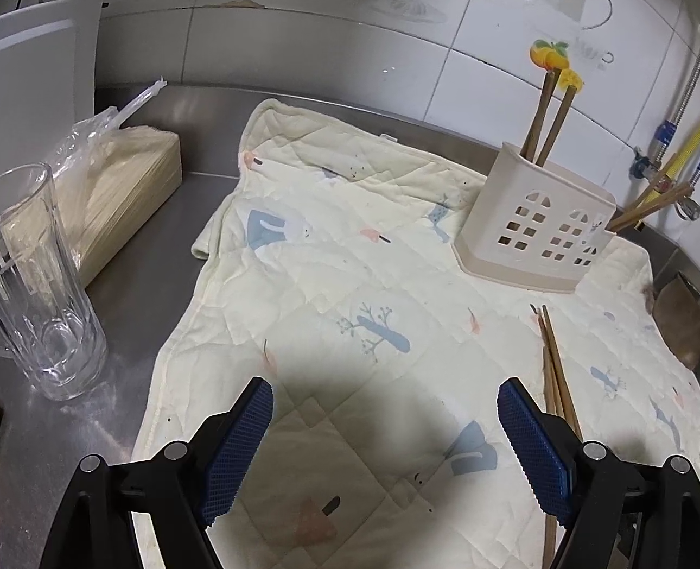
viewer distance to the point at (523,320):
0.318 m
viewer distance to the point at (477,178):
0.401 m
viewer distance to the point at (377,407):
0.213 m
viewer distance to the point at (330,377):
0.223 m
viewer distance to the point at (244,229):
0.298 m
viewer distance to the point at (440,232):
0.404 m
